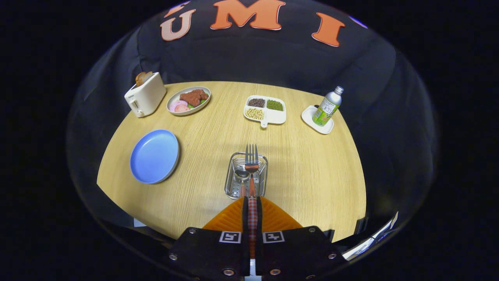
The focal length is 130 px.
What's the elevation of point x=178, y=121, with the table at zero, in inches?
~0.0 in.
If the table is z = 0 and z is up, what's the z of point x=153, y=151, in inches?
~0.6 in.
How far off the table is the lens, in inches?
~12.6 in.
